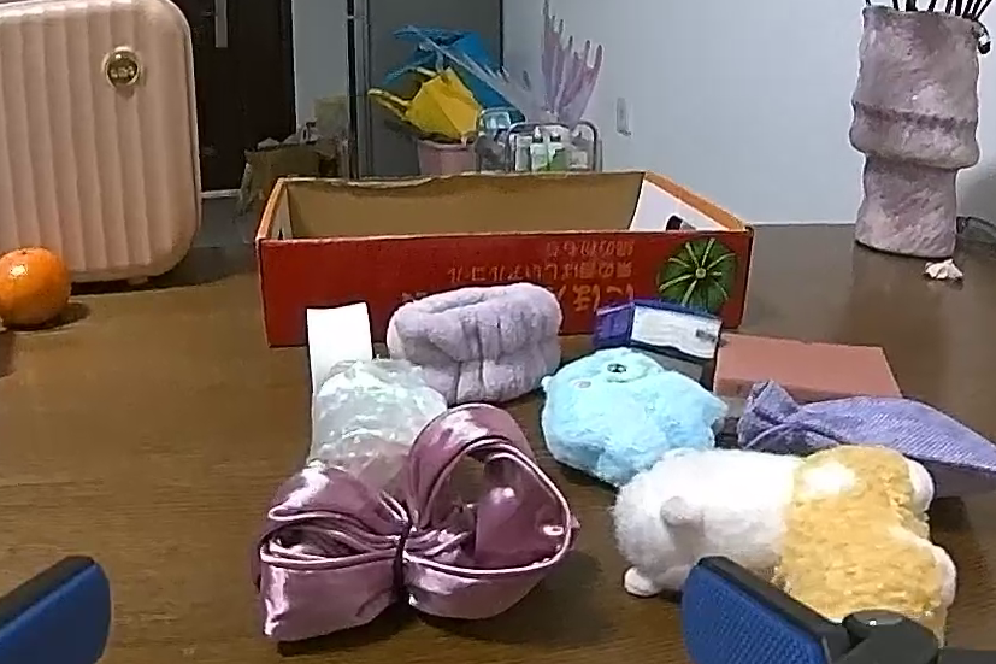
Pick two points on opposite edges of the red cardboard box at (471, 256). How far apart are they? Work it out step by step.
Real size: about 32.2 cm
Endpoints: (258, 263), (750, 247)
Apparent size = sqrt((750 - 258)^2 + (263 - 247)^2) = 492 px
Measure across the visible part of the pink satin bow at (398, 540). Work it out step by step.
Real size: about 10.4 cm
Endpoints: (260, 595), (552, 480)
Apparent size = sqrt((552 - 260)^2 + (595 - 480)^2) = 314 px
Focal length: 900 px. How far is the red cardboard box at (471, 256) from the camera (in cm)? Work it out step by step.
Depth = focal length * real size / apparent size = 900 * 32.2 / 492 = 58.9 cm
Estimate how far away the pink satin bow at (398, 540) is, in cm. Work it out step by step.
Depth = focal length * real size / apparent size = 900 * 10.4 / 314 = 29.8 cm
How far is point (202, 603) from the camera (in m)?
0.323
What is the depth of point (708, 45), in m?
1.615
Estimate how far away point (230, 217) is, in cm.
432.5
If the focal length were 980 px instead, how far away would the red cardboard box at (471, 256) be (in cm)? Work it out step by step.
Depth = focal length * real size / apparent size = 980 * 32.2 / 492 = 64.1 cm
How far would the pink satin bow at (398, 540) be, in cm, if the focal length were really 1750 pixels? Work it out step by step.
Depth = focal length * real size / apparent size = 1750 * 10.4 / 314 = 58.0 cm
